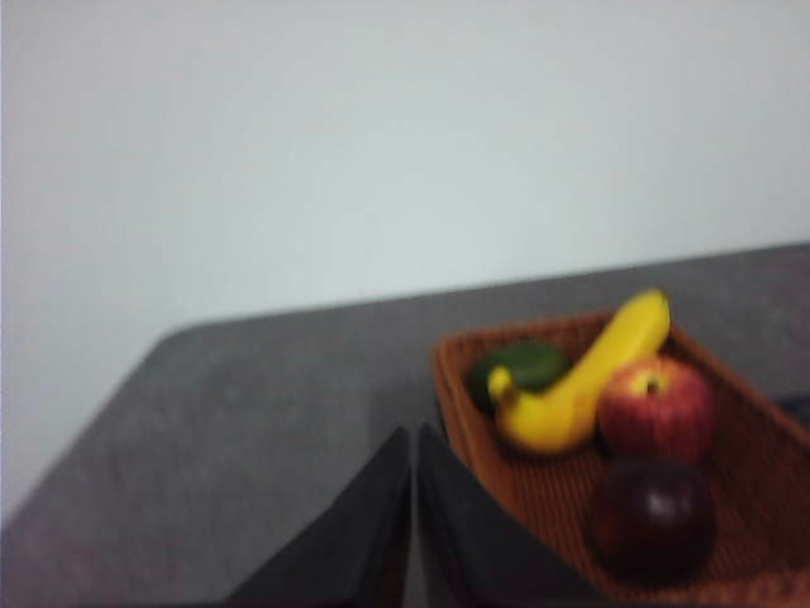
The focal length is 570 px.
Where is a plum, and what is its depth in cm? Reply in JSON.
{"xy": [649, 521], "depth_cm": 27.6}
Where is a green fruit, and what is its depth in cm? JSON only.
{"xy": [527, 365], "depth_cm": 42.8}
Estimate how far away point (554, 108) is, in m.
0.681
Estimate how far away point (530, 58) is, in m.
0.657
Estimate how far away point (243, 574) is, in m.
0.351
